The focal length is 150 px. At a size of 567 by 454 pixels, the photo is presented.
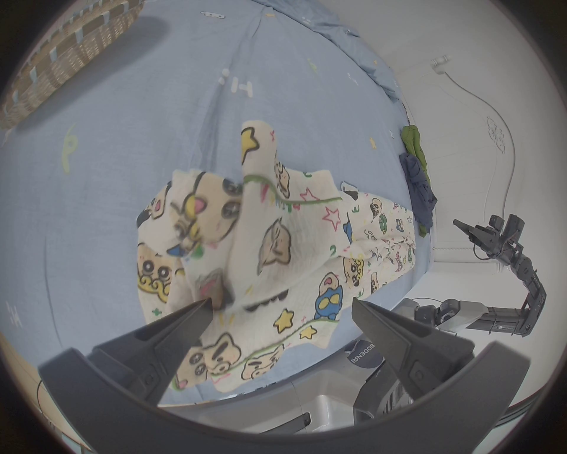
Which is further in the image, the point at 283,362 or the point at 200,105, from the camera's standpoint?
the point at 283,362

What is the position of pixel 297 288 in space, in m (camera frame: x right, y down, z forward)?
(0.013, 0.054, 0.130)

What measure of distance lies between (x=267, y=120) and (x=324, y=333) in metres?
0.26

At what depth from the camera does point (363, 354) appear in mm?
215

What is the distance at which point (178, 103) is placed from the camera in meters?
0.11

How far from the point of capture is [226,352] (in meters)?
0.09

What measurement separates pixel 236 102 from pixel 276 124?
5.6 cm

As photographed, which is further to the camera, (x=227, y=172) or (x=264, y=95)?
(x=264, y=95)

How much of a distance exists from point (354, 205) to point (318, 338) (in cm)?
18.9

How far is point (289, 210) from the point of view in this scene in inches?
5.30

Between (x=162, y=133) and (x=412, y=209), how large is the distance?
680 mm

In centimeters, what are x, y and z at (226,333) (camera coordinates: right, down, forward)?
(-3.9, 7.4, 9.0)

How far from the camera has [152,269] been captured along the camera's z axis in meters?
0.09

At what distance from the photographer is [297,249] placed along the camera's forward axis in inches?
5.06

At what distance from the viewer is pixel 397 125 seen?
1.666 feet

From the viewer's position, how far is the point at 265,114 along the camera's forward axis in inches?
6.35

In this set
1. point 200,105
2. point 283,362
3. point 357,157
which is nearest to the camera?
point 200,105

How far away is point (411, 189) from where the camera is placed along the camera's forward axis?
1.437 ft

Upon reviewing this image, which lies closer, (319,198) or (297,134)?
(319,198)

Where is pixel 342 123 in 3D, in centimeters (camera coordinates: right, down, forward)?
(11.5, -20.0, 24.9)

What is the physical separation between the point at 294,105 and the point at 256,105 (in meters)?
0.07

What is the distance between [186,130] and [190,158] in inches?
1.22

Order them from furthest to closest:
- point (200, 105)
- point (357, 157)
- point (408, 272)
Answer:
point (408, 272), point (357, 157), point (200, 105)
